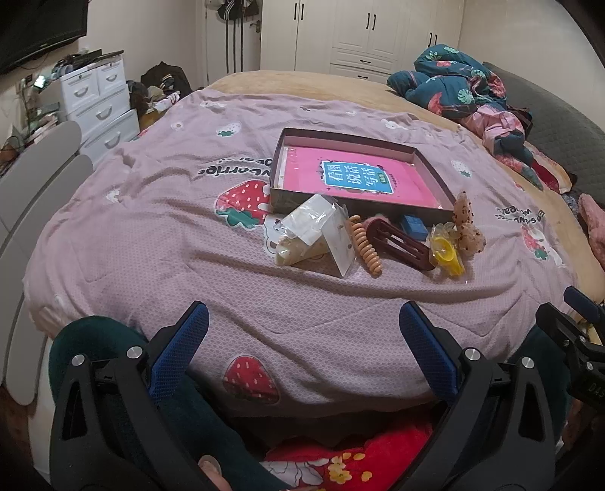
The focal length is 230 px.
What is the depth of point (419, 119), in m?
0.701
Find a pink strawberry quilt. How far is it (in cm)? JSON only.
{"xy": [151, 241], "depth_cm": 25.2}
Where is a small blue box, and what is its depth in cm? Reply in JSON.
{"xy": [414, 225], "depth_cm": 28.7}
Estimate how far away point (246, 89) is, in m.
0.863
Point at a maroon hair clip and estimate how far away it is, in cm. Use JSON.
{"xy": [397, 237], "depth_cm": 27.3}
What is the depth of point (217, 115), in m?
0.545
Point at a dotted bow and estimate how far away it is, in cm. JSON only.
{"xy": [467, 226], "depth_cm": 25.8}
